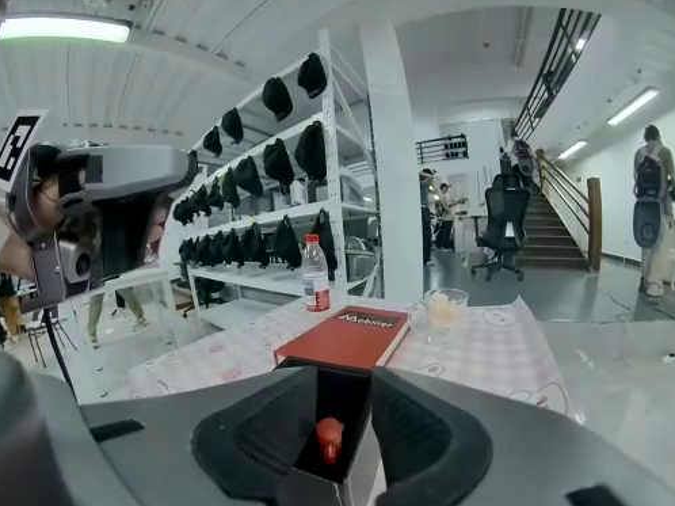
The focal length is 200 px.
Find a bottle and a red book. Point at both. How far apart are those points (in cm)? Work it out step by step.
Bottle: pixel (316, 274), depth ≈ 49.7 cm
Red book: pixel (361, 337), depth ≈ 36.9 cm
Difference in the image plane ≈ 15.0 cm
Depth difference = 49.7 - 36.9 = 12.8 cm
Total distance = √(difference in the image plane² + depth difference²) = √(15.0² + 12.8²) = 19.7 cm
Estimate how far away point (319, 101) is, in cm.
120.1
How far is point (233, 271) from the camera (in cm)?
160.8
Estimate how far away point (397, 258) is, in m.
1.312
